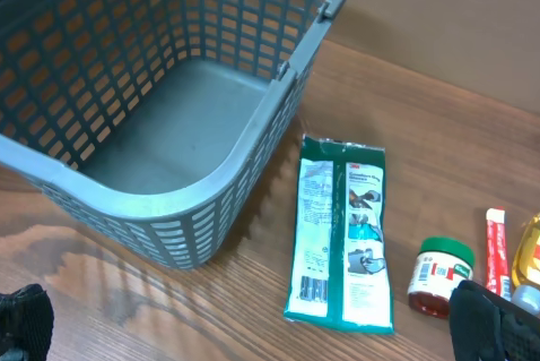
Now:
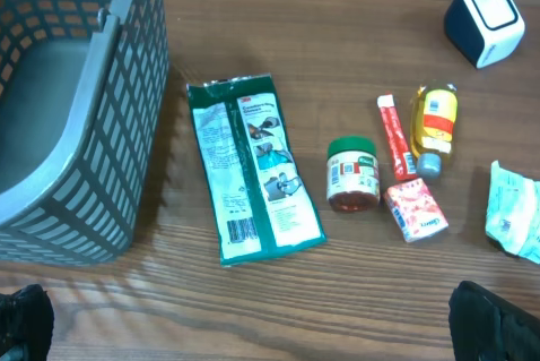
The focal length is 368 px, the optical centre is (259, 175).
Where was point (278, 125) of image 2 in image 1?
[379, 201]
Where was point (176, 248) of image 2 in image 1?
[246, 282]
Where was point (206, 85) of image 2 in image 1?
[321, 140]
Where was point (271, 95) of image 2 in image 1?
[380, 170]
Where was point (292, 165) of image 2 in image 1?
[380, 245]
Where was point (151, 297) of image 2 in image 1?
[208, 318]
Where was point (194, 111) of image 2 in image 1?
[303, 161]
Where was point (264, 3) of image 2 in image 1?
[398, 83]
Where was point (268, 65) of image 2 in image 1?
[384, 140]
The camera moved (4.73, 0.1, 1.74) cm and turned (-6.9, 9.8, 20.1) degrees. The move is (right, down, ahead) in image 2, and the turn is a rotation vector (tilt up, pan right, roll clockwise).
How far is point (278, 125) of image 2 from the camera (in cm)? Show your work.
Same point in image 1: (379, 201)
Lens distortion: small
Without the rotation = (379, 201) rotated by (6.9, -9.8, -20.1) degrees = (308, 127)
Disparity in x = 308 - 278 = 30 px
Pixels from centre = 308 - 259 = 49 px
Depth = (focal length * move right - pixels from centre * move ahead) / disparity = (368 * 4.73 - 49 * 1.74) / 30 = (1740.64 - 85.26) / 30 = 1655.38 / 30 = 55.2 cm
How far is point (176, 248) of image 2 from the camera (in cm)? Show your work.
Same point in image 1: (246, 282)
Lens distortion: small
Without the rotation = (246, 282) rotated by (6.9, -9.8, -20.1) degrees = (214, 246)
Disparity in x = 214 - 176 = 38 px
Pixels from centre = 214 - 259 = -45 px
Depth = (focal length * move right - pixels from centre * move ahead) / disparity = (368 * 4.73 - (-45) * 1.74) / 38 = (1740.64 - (-78.3)) / 38 = 1818.94 / 38 = 47.9 cm
